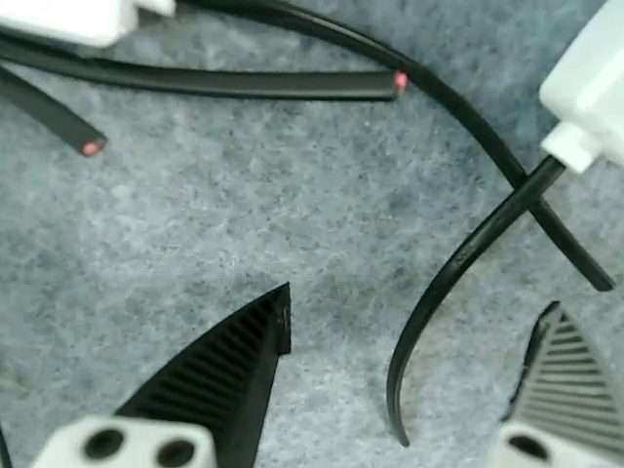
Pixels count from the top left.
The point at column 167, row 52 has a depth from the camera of 9.8 centimeters.
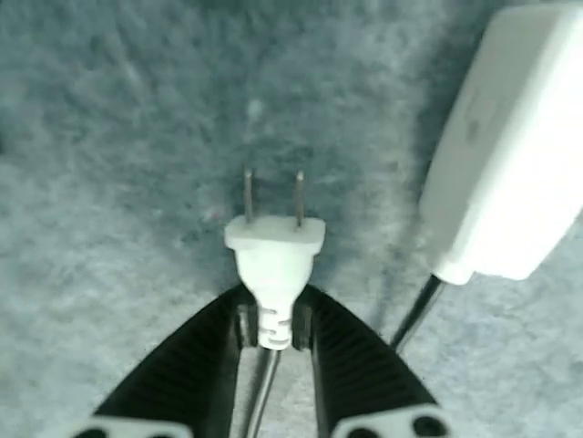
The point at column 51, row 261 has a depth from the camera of 11.7 centimeters.
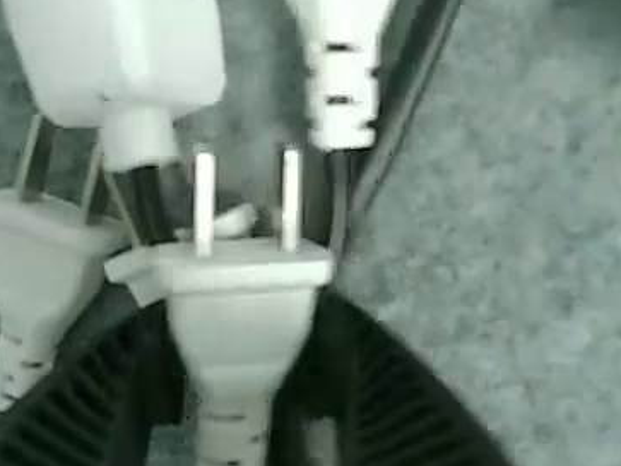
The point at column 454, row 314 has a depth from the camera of 12.1 centimeters.
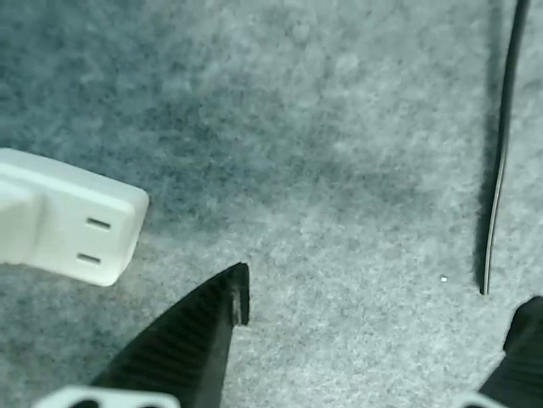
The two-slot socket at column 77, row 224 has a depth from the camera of 11.1 centimeters.
